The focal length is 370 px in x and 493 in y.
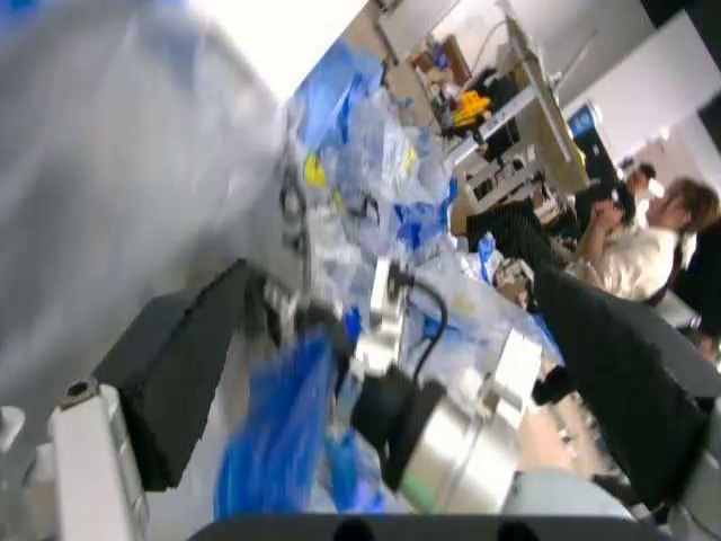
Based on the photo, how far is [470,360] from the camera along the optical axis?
0.914m

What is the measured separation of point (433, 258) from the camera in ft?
3.457

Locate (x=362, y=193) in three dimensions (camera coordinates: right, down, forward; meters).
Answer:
(0.009, -0.149, 0.920)

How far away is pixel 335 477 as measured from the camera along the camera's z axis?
0.643m

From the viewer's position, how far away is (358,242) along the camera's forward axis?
0.888 meters

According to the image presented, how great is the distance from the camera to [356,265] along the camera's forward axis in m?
0.872

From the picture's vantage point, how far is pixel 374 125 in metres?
0.987

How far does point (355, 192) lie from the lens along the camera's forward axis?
0.921m

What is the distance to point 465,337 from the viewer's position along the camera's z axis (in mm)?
908

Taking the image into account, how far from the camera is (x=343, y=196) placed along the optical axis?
914 mm
